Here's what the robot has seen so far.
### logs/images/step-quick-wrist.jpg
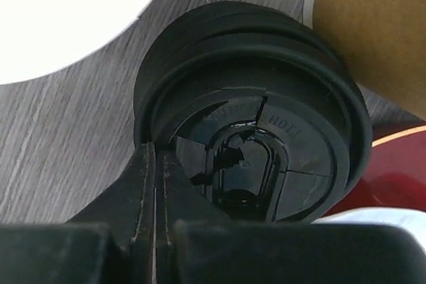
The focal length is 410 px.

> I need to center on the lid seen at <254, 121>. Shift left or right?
Should be right.
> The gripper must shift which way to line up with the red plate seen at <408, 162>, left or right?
Right, no doubt.
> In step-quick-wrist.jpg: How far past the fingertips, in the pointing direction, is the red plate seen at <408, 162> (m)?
Roughly 0.044 m.
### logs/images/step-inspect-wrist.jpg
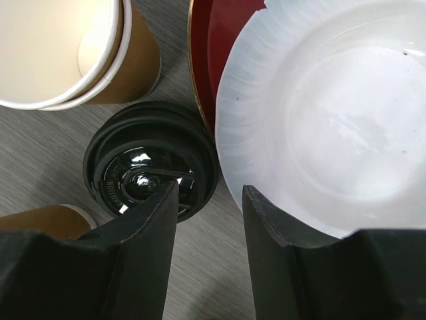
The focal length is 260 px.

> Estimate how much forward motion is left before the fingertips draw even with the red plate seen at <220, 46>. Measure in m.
I'd say 0.112 m.
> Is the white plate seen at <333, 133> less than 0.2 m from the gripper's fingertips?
yep
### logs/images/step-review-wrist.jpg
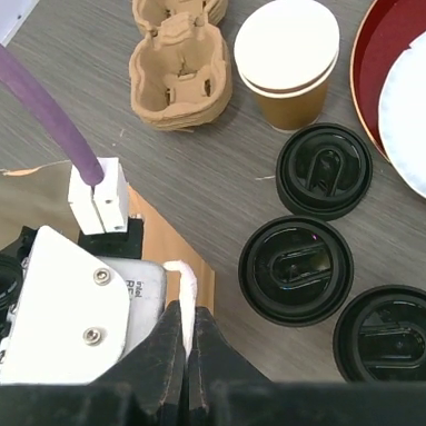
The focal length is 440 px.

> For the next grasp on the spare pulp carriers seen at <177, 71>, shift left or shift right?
My answer: left.
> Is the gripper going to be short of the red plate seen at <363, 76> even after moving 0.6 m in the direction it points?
nope
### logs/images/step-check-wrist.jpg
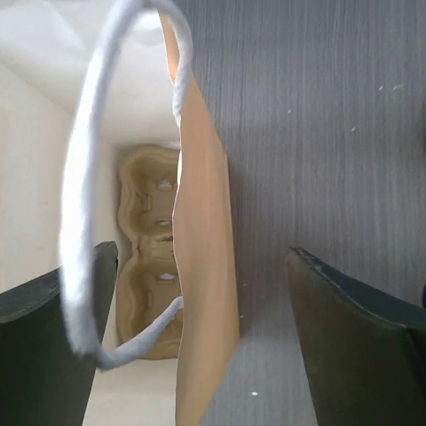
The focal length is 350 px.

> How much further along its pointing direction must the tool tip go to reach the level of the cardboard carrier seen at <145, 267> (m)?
Something like 0.104 m.
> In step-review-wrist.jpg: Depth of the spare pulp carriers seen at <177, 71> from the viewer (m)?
0.485 m or so.
